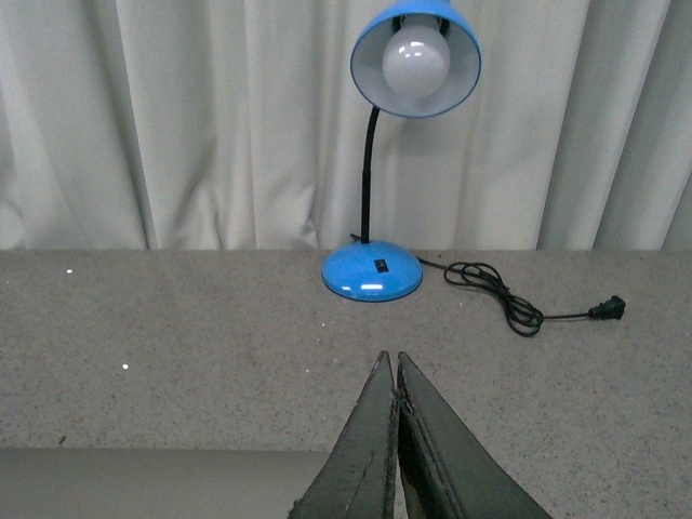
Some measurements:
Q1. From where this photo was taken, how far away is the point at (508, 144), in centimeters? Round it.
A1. Approx. 60cm.

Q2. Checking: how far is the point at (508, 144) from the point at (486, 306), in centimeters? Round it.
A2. Approx. 23cm.

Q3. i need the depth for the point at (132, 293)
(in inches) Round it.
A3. Approx. 22in.

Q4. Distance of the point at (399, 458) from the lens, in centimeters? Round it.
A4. Approx. 9cm.

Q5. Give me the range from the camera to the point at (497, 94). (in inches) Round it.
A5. Approx. 22in.

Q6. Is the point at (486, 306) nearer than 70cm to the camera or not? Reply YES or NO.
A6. YES.

